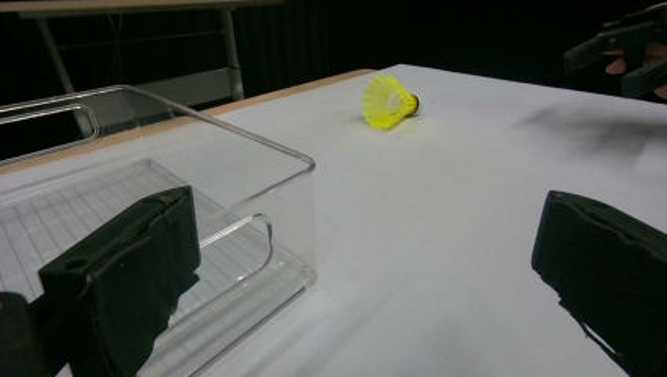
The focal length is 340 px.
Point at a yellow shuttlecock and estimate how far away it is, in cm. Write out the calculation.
Pixel: (389, 101)
Edge pixels: (366, 122), (403, 85)
Size in the image = √((403 - 366)² + (122 - 85)²) = 52 px
True size ≈ 6.3 cm
Distance = focal length × true size / size in the image = 340 × 6.3 / 52 = 41.2 cm
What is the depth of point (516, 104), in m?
0.490
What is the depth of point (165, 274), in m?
0.072
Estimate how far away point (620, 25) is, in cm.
37.1
